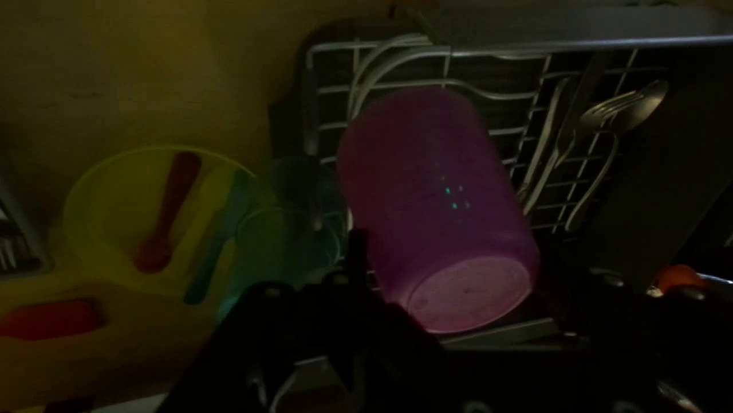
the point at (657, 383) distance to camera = 7 cm
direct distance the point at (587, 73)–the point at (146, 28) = 35 cm
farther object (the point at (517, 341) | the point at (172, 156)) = the point at (517, 341)
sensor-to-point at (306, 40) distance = 29 cm
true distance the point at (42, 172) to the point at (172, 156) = 10 cm
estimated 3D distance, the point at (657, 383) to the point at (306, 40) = 28 cm
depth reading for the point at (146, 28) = 30 cm
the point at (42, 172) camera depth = 35 cm
